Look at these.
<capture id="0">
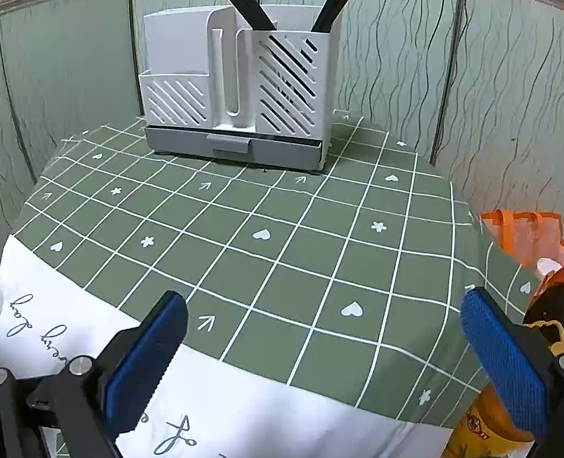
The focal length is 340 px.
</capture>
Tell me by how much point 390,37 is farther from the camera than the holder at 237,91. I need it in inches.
9.5 inches
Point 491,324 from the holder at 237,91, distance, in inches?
13.8 inches
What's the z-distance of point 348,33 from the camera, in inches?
25.0 inches
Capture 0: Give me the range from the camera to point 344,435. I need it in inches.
7.7 inches
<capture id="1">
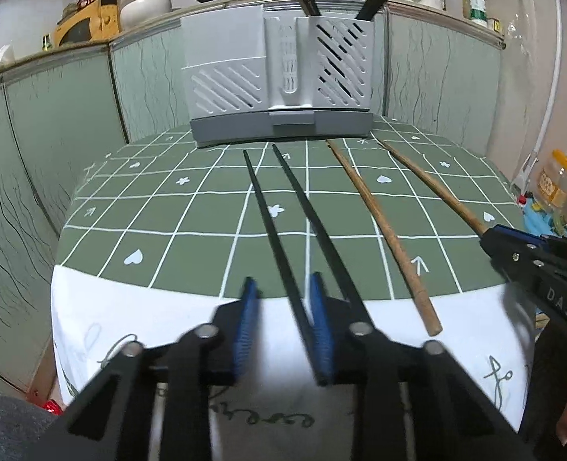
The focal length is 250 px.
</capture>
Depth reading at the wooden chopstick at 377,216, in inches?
6.8 inches
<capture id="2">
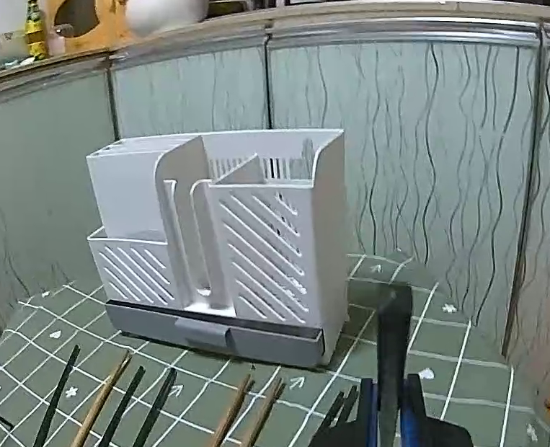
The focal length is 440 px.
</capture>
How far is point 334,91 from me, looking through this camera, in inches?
27.8 inches
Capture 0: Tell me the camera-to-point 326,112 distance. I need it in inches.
14.1 inches
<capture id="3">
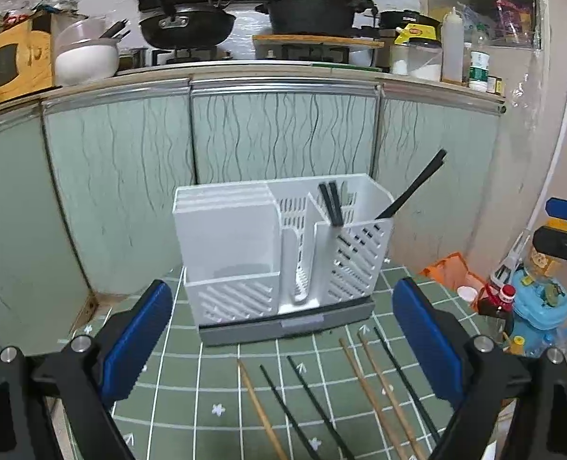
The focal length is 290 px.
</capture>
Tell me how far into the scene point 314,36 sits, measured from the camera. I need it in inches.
27.3 inches
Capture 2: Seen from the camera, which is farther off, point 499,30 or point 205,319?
point 499,30
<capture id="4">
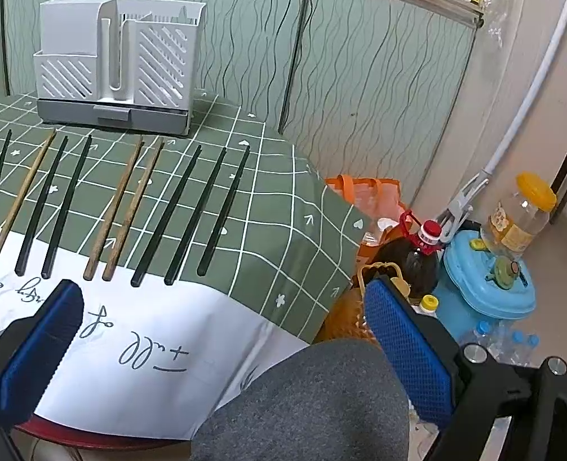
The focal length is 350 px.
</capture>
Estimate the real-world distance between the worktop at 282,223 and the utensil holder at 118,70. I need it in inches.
11.7 inches
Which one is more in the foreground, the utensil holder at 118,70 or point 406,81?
the utensil holder at 118,70
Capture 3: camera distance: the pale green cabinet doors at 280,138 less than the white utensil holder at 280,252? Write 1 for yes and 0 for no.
0
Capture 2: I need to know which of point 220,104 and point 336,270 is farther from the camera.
point 220,104
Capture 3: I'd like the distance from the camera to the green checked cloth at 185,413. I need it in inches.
10.3 inches
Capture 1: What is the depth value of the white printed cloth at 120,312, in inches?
4.5 inches
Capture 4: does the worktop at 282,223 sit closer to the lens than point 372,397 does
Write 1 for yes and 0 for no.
0
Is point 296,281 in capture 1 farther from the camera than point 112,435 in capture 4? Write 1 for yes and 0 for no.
0
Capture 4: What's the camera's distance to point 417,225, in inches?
28.7 inches
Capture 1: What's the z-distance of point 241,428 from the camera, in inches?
2.9 inches
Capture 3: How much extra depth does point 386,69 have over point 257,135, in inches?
9.6 inches
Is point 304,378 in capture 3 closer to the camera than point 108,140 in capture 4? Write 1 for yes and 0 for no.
1
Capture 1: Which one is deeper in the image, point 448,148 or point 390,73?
point 390,73
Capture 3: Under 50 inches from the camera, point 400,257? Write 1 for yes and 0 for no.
1
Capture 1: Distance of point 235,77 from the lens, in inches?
9.8 inches
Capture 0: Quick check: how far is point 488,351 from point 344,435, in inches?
5.9 inches
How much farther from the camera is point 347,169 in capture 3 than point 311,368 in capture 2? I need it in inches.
14.0 inches
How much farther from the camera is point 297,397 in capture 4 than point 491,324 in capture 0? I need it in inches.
5.2 inches
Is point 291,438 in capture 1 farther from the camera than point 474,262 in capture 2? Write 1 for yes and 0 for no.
0
